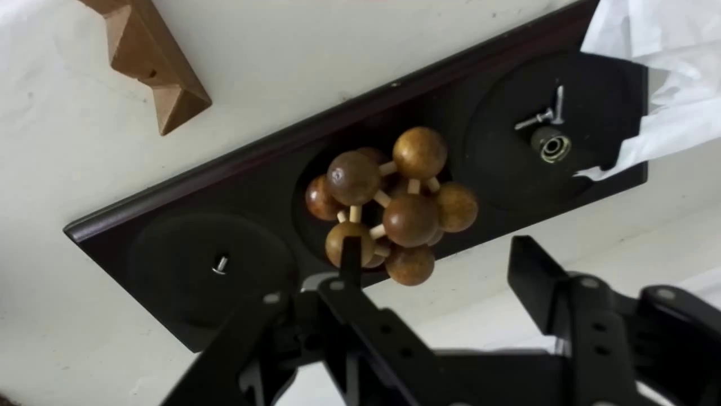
> Report the depth value at the dark rectangular board at column 226, row 186.
0.204 m
> Determine the additional camera distance of the wooden balls at column 410, row 220 over pixel column 252, row 344.
0.073 m
> Could you estimate how far pixel column 642, row 159 is from the camera?
0.180 m
> Is the separation between the white windowsill at column 270, row 61 and the camera under 0.08 m? (Y/N)
N
> Nearer to camera: pixel column 649, row 354, or pixel column 512, row 146?
Pixel column 649, row 354
